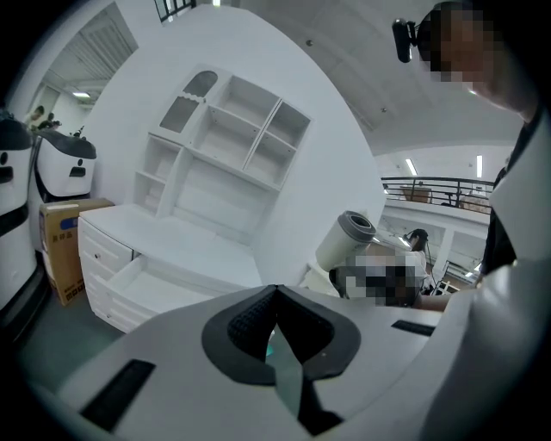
(1) What's the range from the camera to the spot at (234,121)? Reply in plain English.
Solution: I'd say 30 inches.
(2) How much distance separates the camera from the spot at (374,155)? Reply in plain English.
Solution: Approximately 159 inches.
(3) Compare the spot at (211,149) with the spot at (325,250): which one is closer to the camera? Reply in plain English.
Solution: The spot at (325,250) sits closer.
